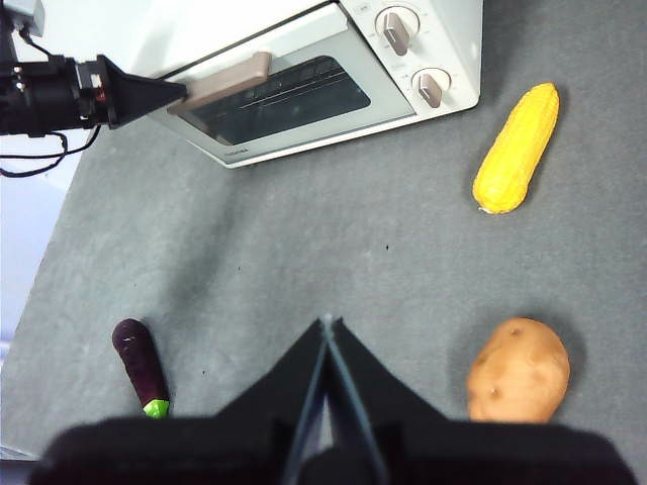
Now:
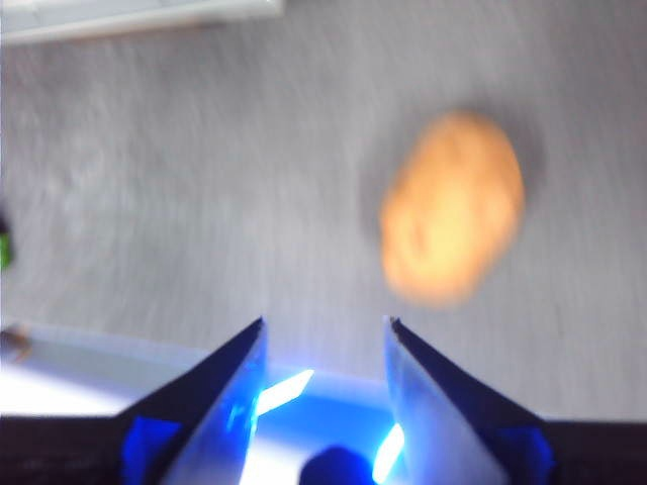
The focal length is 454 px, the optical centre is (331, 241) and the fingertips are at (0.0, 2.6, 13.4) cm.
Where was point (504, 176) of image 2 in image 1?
[557, 358]
